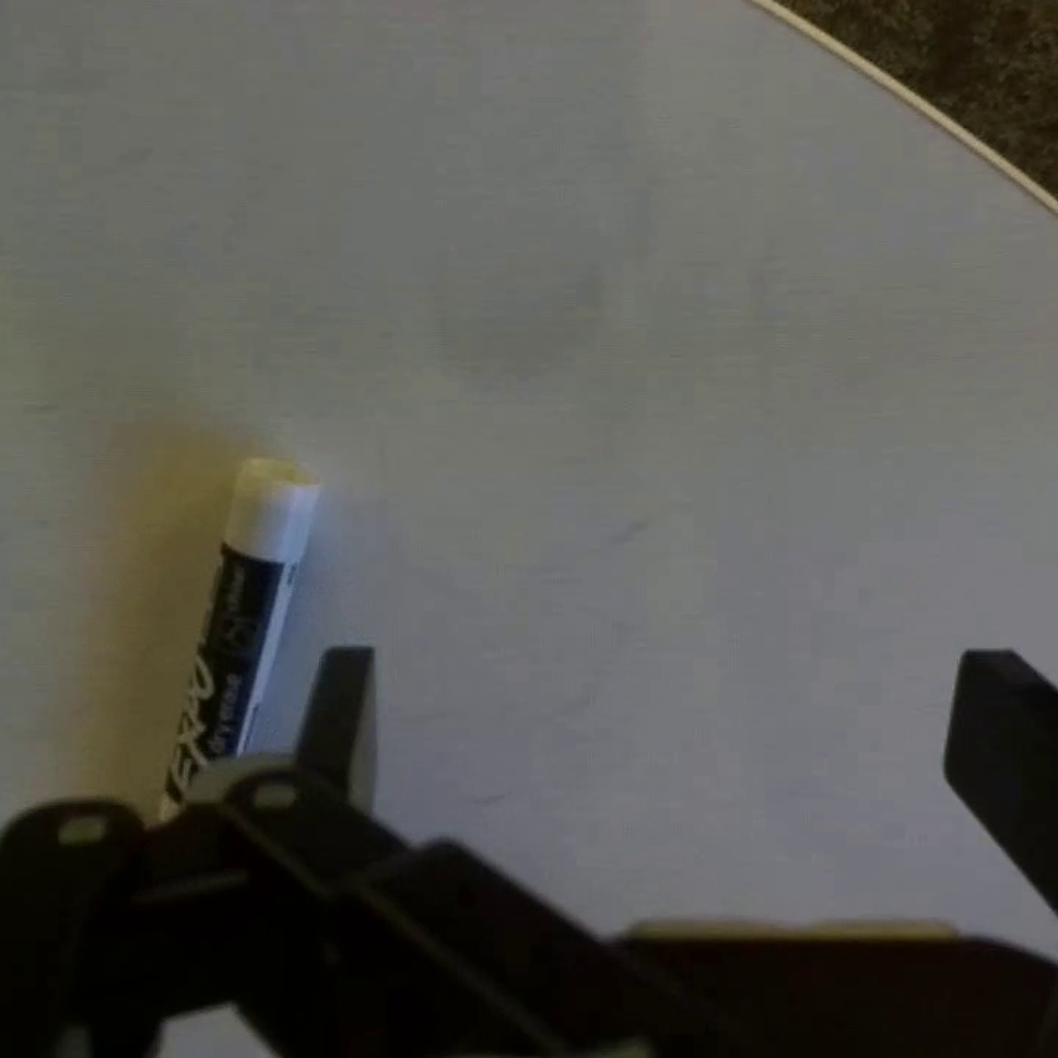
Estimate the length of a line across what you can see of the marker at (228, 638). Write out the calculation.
Physical size ≈ 1.7 cm
Opposite edges: (201, 632), (276, 649)
Apparent size = √((276 − 201)² + (649 − 632)²) = 77 px
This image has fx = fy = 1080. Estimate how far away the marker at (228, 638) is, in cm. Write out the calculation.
Distance from the camera = focal length × physical size / apparent size = 1080 × 1.7 / 77 = 23.8 cm
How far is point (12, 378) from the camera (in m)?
0.242
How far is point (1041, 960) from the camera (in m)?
0.094
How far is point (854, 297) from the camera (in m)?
0.230
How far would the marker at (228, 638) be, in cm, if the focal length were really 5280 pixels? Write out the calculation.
Distance from the camera = focal length × physical size / apparent size = 5280 × 1.7 / 77 = 116.6 cm
